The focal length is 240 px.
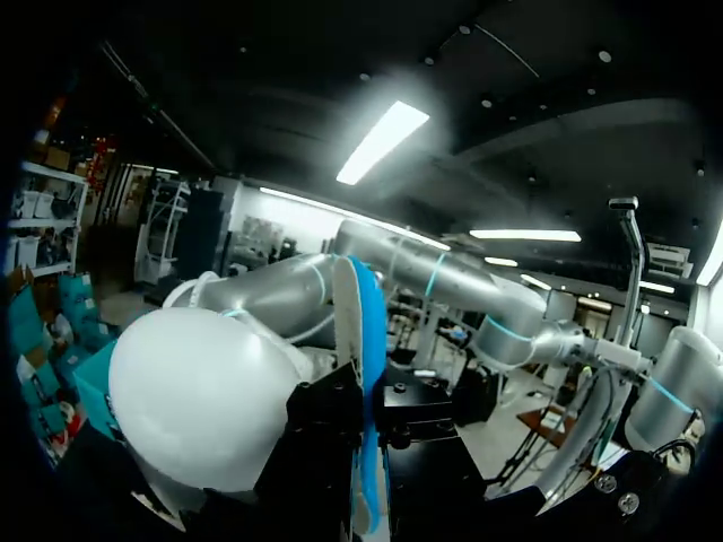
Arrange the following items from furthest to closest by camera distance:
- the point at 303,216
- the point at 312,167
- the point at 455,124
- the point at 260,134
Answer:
the point at 303,216, the point at 312,167, the point at 260,134, the point at 455,124

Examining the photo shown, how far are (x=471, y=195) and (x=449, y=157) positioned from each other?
1222 mm

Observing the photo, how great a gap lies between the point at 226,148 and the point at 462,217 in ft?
16.896

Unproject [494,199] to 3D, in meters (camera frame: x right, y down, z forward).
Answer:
(1.991, -1.248, 3.273)

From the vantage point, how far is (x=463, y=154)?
2.305 metres

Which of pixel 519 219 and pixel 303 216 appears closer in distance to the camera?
pixel 519 219

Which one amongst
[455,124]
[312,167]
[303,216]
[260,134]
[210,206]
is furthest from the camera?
[303,216]

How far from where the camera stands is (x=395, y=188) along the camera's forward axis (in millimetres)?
3798

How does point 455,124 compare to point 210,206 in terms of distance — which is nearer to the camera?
point 210,206

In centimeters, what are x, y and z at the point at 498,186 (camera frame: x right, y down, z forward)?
(179.8, -125.9, 278.1)

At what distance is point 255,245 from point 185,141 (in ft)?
8.627

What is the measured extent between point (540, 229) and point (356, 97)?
328.3cm

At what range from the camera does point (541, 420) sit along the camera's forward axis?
2.855 ft

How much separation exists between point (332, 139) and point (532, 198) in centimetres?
319.4

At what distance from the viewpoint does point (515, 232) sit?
11.153ft

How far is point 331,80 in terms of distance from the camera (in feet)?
6.107

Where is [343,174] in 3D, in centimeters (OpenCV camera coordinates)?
(-30.9, -130.2, 280.1)

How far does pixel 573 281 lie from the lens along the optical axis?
4.291 m

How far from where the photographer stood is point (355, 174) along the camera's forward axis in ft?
8.905

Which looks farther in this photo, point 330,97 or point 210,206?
point 330,97

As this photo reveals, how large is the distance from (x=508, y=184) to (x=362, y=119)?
2.196 meters

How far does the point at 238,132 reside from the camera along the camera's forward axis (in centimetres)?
326.7

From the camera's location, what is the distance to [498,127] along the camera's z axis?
5.641 feet
